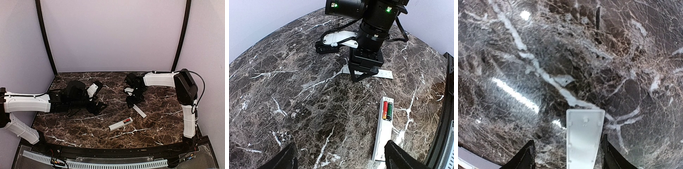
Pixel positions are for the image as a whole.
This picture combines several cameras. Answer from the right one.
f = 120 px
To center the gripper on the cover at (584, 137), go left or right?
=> right
